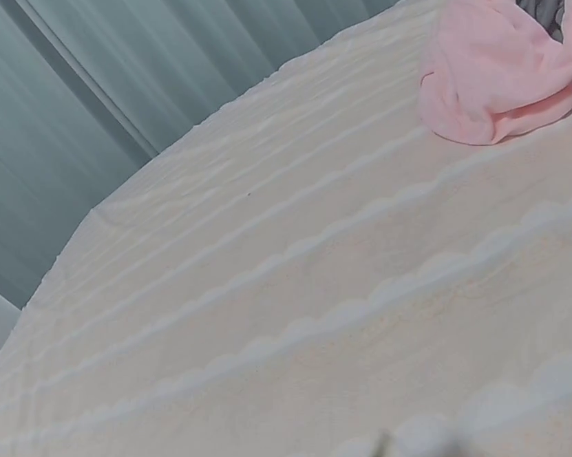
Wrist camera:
Quick one: depth of the point at (207, 60)?
Approximately 1.315 meters.
Compute the depth of the point at (244, 142) in camera coordinates.
Somewhere near 0.589 meters.
Figure out whether the point at (185, 276) or the point at (434, 327) is nearer the camera.
The point at (434, 327), it seems.
The point at (277, 279) further away than the point at (436, 291)? Write 1 for yes and 0 for no.
1
Please tell me the depth of the point at (512, 365) as seen from the camera.
Estimated at 0.113 meters.
